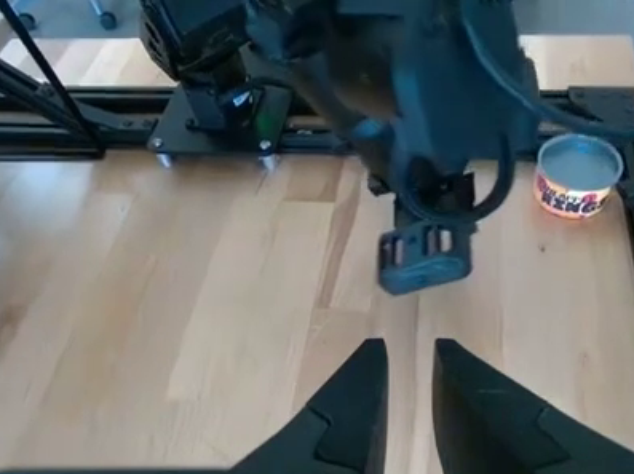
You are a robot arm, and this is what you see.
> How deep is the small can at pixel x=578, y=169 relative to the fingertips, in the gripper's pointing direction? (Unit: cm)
approximately 31.9 cm
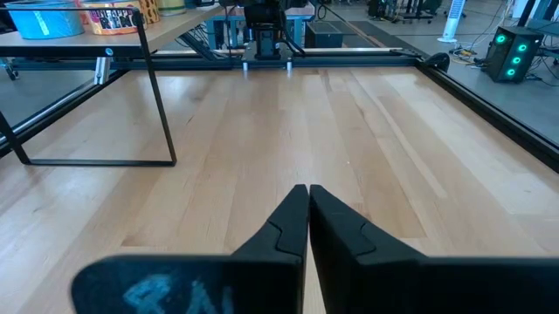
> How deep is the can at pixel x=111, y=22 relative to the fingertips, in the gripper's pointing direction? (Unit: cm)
approximately 25.2 cm
